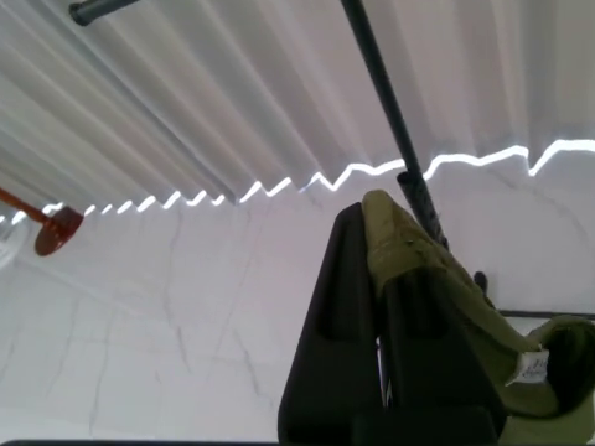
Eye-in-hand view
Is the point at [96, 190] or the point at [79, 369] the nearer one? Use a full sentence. In the depth comparison of the point at [96, 190] and the point at [79, 369], the closer one is the point at [79, 369].
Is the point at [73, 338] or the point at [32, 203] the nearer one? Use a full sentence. In the depth comparison of the point at [73, 338] and the point at [32, 203], the closer one is the point at [73, 338].
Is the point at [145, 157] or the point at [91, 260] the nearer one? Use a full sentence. In the depth comparison of the point at [145, 157] and the point at [91, 260], the closer one is the point at [145, 157].
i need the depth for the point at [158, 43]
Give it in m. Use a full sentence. The camera's distance to the point at [158, 43] comes out to 1.40 m.
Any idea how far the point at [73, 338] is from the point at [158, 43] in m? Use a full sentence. distance from the point at [73, 338] to the point at [158, 43] is roughly 1.36 m
